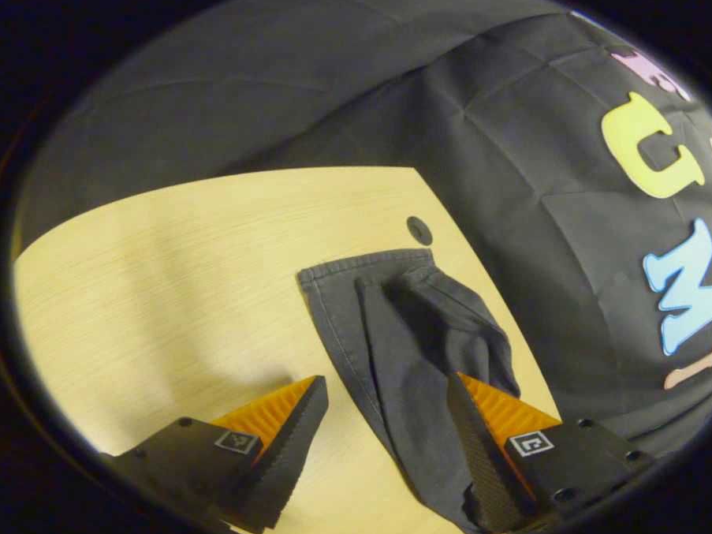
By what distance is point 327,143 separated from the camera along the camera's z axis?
1.139 m

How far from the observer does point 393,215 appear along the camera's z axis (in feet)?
1.428

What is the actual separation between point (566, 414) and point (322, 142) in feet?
5.860

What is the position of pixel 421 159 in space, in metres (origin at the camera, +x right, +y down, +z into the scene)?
(0.235, -0.463, 0.850)

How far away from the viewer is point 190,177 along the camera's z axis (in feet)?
2.706

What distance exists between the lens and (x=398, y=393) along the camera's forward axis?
240 millimetres

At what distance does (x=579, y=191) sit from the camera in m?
0.470

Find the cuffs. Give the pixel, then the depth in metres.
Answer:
[366, 267], 0.314 metres

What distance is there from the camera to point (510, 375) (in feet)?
0.772

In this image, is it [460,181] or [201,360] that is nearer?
[201,360]

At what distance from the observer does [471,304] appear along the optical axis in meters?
0.244

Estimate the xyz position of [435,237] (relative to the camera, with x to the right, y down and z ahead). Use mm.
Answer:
(160, -68, 488)

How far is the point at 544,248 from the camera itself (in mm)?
587

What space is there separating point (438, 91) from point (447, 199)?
514mm

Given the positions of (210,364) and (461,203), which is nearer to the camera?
(210,364)

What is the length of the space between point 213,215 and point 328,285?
0.502ft

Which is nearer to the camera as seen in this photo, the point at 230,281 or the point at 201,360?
the point at 201,360

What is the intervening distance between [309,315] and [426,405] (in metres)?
0.180
